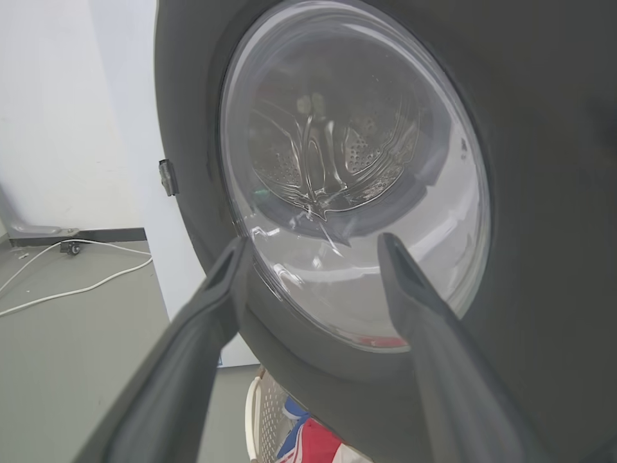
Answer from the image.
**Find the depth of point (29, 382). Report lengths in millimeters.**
675 millimeters

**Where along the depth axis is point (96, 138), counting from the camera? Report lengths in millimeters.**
963 millimeters

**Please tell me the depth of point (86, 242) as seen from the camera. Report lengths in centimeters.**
113.0 centimeters

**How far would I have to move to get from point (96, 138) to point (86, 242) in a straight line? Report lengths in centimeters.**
38.3 centimeters

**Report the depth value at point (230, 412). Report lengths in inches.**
23.9 inches

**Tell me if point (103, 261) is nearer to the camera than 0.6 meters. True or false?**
false

